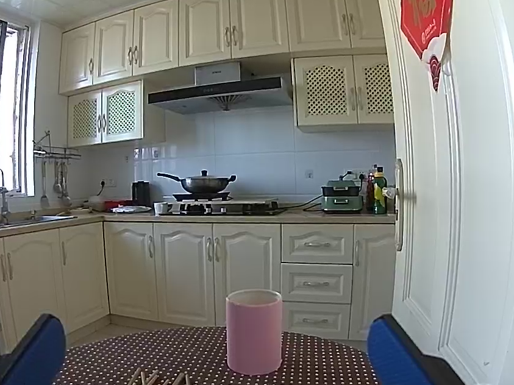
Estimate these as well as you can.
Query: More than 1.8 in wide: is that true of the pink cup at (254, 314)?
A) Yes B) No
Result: A
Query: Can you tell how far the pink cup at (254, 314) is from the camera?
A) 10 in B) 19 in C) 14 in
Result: B
